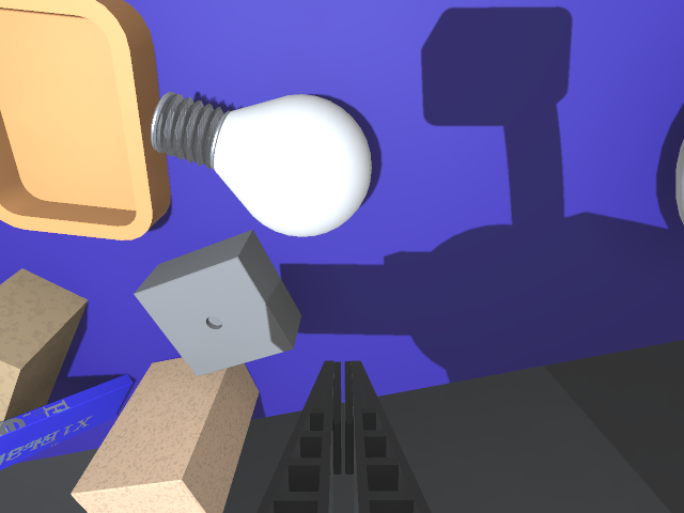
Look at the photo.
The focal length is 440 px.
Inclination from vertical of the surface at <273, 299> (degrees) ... 0
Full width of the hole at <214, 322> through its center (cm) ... 0.9
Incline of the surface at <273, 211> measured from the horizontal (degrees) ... 24
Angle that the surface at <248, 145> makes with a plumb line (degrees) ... 50
